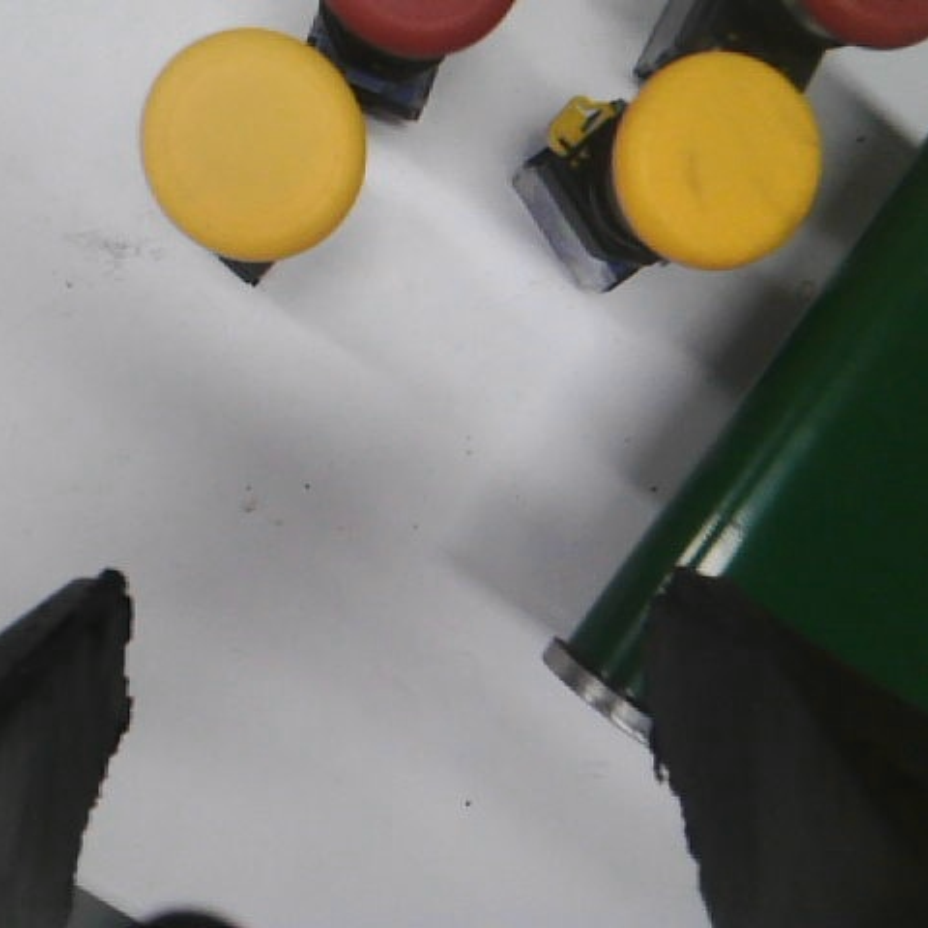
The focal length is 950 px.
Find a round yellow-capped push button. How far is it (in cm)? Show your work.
Position in the image: (252, 124)
Edges: (144, 145), (364, 145)
Apparent span = 364 - 144 = 220 px
Actual span: about 3.7 cm
Depth = focal length * actual span / apparent span = 950 * 3.7 / 220 = 16.0 cm
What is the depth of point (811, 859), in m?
0.081
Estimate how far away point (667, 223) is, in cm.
17.1
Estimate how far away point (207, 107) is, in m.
0.158
